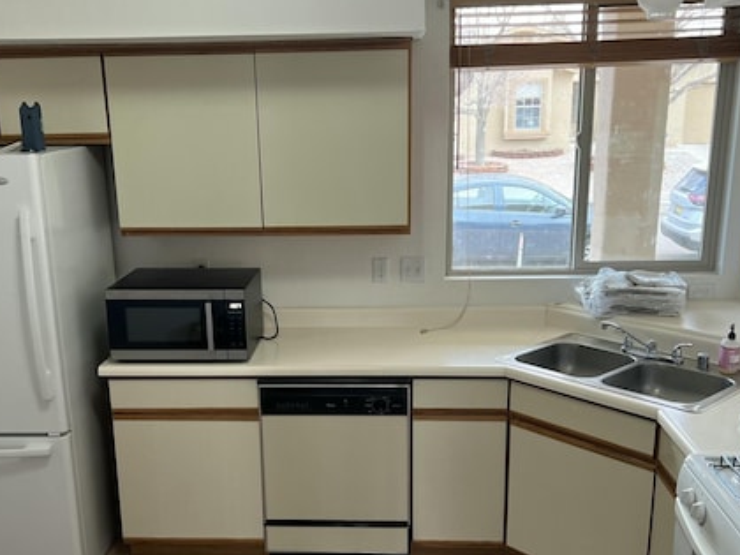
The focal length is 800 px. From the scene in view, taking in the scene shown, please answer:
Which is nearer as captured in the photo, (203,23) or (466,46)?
(203,23)

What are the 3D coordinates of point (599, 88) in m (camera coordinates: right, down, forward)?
(0.93, -0.76, 3.34)

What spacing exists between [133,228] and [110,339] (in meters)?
0.44

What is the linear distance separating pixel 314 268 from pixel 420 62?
3.08 feet

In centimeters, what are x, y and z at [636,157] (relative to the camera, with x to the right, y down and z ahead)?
(110, -49, 340)

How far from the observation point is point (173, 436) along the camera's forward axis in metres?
2.96

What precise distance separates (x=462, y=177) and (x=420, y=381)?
97cm

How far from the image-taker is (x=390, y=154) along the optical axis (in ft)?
9.83

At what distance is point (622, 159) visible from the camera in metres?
3.40

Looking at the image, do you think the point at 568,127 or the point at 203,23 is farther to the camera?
the point at 568,127

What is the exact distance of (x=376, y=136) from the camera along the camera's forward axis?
298cm

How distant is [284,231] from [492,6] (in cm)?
121

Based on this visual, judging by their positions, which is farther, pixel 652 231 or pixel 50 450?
pixel 652 231

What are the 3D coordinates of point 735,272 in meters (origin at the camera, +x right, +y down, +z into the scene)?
(1.52, -0.02, 3.41)

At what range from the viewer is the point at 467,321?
3411mm

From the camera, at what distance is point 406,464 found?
9.66 ft

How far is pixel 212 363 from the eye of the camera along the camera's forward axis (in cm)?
293

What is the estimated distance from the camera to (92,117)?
2.96m

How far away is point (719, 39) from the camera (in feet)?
10.5

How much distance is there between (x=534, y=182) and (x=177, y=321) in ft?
5.23

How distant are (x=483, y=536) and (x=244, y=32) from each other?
202 centimetres
